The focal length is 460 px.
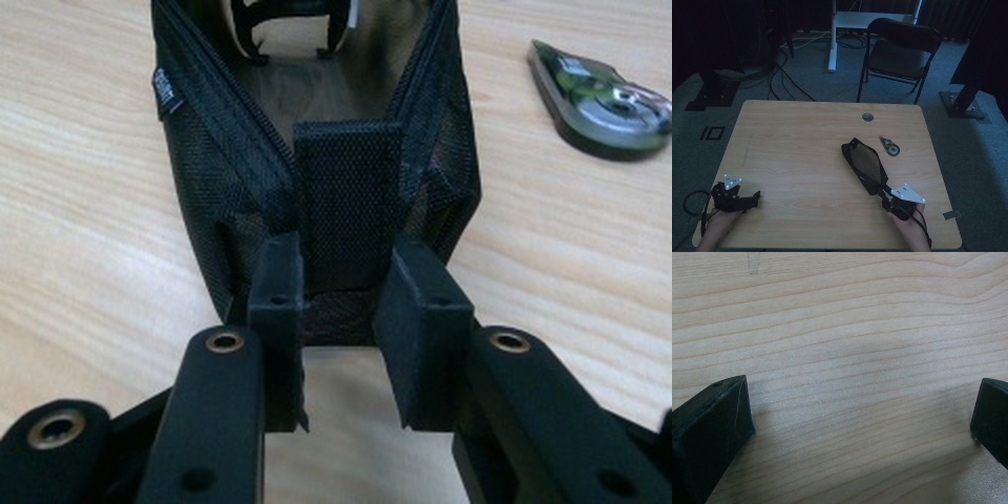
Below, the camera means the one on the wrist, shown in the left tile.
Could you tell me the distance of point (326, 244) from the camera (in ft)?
0.289

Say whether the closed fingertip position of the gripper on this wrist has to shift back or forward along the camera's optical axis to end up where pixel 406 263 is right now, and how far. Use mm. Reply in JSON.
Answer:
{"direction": "back", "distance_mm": 25}

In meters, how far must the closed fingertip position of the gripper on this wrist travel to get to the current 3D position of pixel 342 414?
0.045

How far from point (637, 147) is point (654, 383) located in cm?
11.7

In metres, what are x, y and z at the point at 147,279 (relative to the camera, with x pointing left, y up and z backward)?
(0.067, -0.010, -0.157)

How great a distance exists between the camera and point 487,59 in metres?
0.281

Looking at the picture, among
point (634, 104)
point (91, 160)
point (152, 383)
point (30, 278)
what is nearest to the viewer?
point (152, 383)

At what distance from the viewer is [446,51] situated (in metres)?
0.110

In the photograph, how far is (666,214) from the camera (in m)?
0.197

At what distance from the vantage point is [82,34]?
280 millimetres

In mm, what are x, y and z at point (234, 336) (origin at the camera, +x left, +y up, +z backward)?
(16, -14, -72)

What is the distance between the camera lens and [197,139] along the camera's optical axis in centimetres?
9.6

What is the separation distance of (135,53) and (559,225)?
9.83 inches

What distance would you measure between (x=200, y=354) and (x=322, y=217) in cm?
3.3

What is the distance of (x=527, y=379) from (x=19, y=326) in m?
0.151

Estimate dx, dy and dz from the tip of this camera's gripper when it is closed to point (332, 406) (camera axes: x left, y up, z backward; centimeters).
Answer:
(0.0, -3.9, -2.1)

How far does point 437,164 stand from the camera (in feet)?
0.324

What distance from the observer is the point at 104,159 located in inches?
7.88

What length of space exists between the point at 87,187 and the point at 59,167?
0.074ft

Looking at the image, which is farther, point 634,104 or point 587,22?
point 587,22

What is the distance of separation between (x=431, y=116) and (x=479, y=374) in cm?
5.6

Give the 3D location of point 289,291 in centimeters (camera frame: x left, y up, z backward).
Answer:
(0.8, -0.7, -7.6)

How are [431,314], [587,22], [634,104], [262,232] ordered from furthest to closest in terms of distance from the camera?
[587,22]
[634,104]
[262,232]
[431,314]

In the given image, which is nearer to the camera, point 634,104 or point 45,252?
point 45,252

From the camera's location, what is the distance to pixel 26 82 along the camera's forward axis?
23.9cm

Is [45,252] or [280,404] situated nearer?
[280,404]

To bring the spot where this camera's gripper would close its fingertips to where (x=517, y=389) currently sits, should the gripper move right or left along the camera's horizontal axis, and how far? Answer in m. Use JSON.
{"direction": "right", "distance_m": 0.025}
